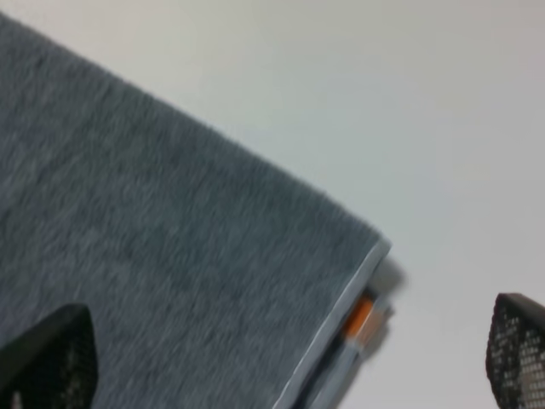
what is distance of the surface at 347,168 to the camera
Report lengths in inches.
9.9
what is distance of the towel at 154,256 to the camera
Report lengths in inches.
8.5
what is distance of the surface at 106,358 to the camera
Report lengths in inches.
8.0
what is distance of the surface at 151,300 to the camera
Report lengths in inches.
8.3
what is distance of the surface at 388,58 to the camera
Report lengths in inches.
10.7
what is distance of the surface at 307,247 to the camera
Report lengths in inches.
8.5
